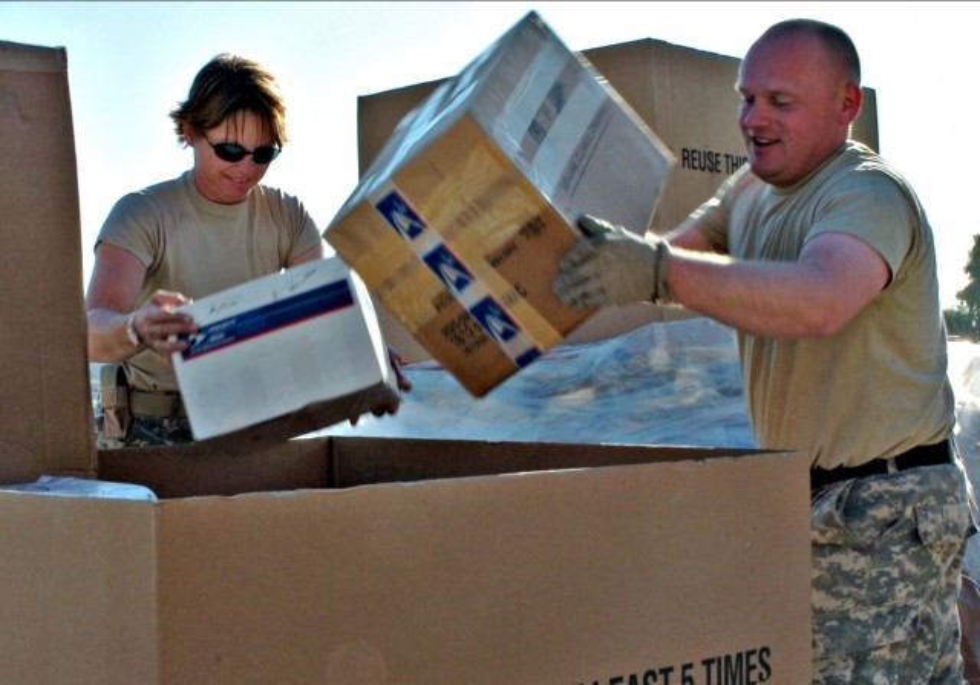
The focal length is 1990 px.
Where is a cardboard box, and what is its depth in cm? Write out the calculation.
Position in the image: (665, 108)
Opposite edges: (362, 172), (872, 89)
Size in pixels = sqrt((872 - 362)^2 + (172 - 89)^2) = 517 px
Physical size ≈ 117.8 cm
Depth = focal length * physical size / size in pixels = 1990 * 117.8 / 517 = 453.4 cm
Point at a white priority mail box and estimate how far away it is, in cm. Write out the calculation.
Position in the image: (284, 350)
Opposite edges: (178, 382), (377, 321)
Size in pixels = sqrt((377 - 178)^2 + (382 - 321)^2) = 208 px
Physical size ≈ 30.0 cm
Depth = focal length * physical size / size in pixels = 1990 * 30.0 / 208 = 287.0 cm
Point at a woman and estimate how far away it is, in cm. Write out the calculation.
Position in the image: (190, 247)
Opposite edges: (107, 446), (264, 69)
Size in pixels = sqrt((264 - 107)^2 + (446 - 69)^2) = 408 px
Physical size ≈ 76.4 cm
Depth = focal length * physical size / size in pixels = 1990 * 76.4 / 408 = 372.6 cm
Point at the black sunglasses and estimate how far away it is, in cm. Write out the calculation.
Position in the image: (242, 154)
Opposite edges: (209, 144), (277, 155)
Size in pixels = sqrt((277 - 209)^2 + (155 - 144)^2) = 69 px
Physical size ≈ 12.8 cm
Depth = focal length * physical size / size in pixels = 1990 * 12.8 / 69 = 369.2 cm
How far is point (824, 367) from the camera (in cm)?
316.5
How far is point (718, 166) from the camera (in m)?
4.582
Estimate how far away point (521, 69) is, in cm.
293.5
